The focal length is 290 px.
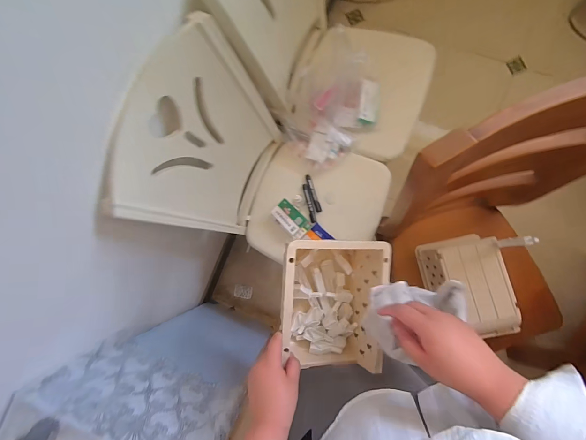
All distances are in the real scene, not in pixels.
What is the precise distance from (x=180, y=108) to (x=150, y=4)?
171mm

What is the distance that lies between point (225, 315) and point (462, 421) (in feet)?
3.785

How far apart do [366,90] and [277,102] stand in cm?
28.8

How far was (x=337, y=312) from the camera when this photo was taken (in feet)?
2.042

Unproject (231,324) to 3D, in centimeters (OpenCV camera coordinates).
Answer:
(-30.0, 50.7, 139.9)

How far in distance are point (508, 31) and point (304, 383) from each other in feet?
5.528

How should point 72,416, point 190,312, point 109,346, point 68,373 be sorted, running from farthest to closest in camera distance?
point 190,312, point 109,346, point 68,373, point 72,416

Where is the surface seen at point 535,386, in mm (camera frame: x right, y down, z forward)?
(264, 181, 313)

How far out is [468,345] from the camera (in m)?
0.356

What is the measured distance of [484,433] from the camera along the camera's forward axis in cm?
28.3

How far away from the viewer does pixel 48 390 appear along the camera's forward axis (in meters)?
0.523

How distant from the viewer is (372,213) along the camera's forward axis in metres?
0.980

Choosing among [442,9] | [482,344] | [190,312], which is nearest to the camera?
[482,344]

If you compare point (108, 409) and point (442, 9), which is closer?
point (108, 409)

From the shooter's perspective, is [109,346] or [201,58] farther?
[109,346]

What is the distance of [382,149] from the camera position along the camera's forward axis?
0.948 m

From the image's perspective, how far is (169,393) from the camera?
63.8 cm

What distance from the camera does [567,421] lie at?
0.288 metres

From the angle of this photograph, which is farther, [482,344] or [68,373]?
[68,373]

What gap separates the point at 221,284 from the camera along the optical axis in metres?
1.380

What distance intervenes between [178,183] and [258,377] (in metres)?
0.445

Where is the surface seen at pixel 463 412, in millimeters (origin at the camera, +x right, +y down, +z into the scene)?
(242, 273, 409)

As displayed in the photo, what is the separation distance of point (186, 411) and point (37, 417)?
251mm
